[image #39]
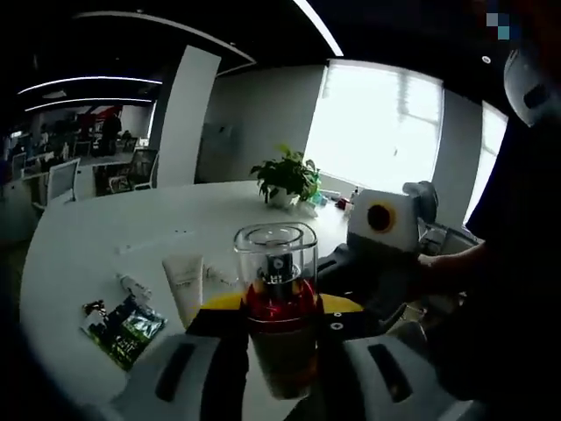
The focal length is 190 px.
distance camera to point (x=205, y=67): 2.16 meters.
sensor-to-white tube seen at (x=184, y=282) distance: 0.22 meters.
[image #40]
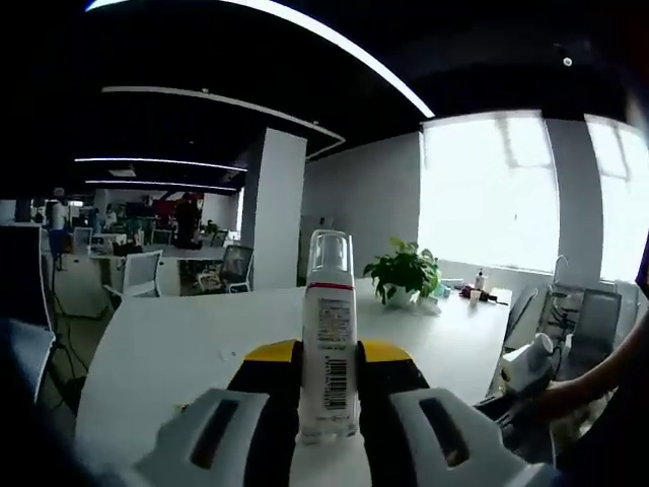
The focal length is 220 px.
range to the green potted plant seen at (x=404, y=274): 0.99 meters.
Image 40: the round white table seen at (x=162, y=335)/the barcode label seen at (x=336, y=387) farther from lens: The round white table.
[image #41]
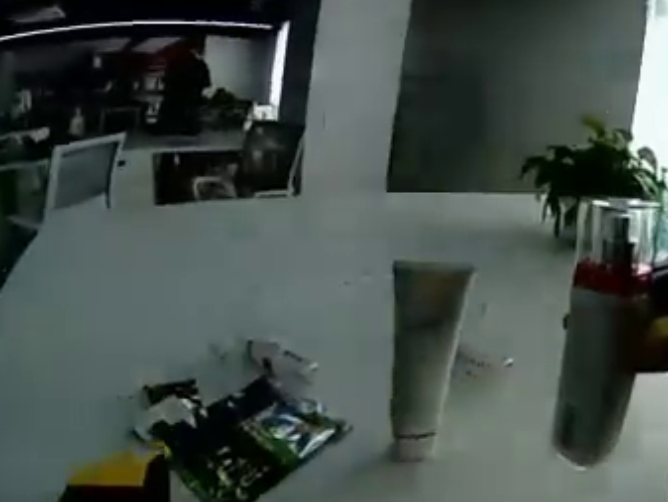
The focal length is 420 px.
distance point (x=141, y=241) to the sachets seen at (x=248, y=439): 0.61 meters.
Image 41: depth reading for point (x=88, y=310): 0.55 meters.
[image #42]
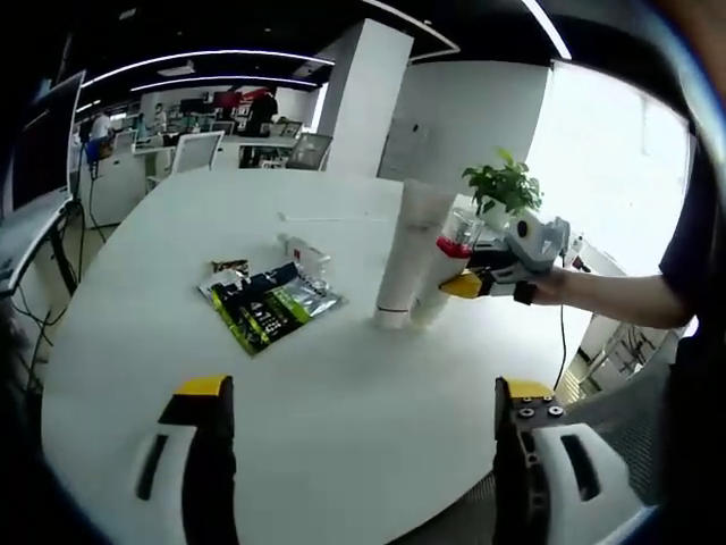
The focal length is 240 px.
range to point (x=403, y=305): 0.29 meters.
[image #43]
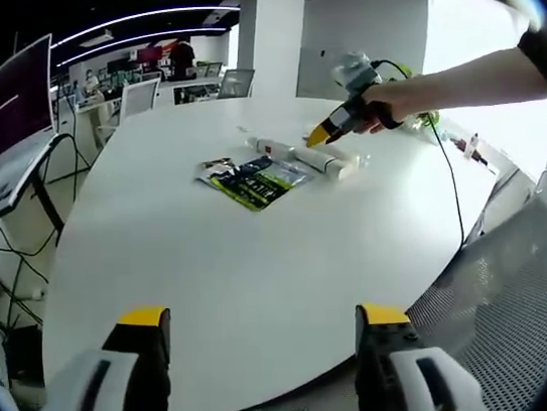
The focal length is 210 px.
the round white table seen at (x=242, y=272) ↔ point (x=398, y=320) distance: 0.18 meters.
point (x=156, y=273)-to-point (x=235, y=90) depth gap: 1.78 meters.
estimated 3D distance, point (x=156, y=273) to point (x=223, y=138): 0.42 meters.
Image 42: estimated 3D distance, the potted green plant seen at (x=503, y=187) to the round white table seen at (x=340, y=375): 0.96 meters.
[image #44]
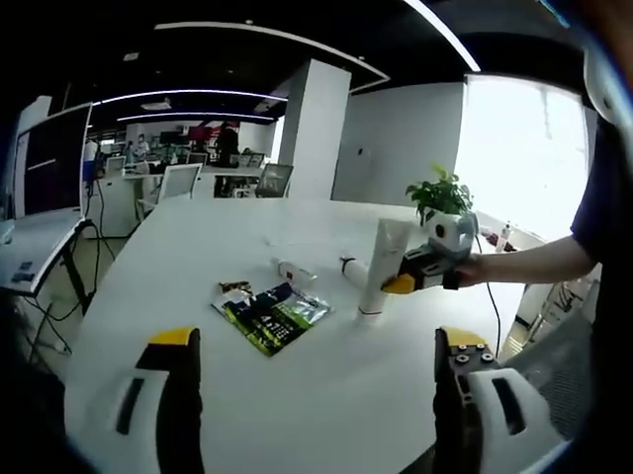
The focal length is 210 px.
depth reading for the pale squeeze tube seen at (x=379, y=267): 0.29 meters.
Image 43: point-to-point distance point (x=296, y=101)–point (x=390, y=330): 1.20 meters.
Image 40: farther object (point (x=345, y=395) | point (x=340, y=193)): Point (x=340, y=193).
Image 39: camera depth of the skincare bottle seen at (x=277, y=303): 0.09 meters.
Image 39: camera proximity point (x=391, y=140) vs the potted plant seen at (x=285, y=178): The potted plant seen at (x=285, y=178).
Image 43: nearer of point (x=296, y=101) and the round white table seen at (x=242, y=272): The round white table seen at (x=242, y=272).
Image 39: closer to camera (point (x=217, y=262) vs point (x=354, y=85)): Point (x=217, y=262).
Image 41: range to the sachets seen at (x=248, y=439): 0.35 meters.
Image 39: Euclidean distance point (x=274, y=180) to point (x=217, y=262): 0.62 meters.
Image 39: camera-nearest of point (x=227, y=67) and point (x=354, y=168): Point (x=354, y=168).
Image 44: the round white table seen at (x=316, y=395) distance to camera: 0.20 meters.
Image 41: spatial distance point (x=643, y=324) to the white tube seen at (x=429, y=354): 0.16 meters.
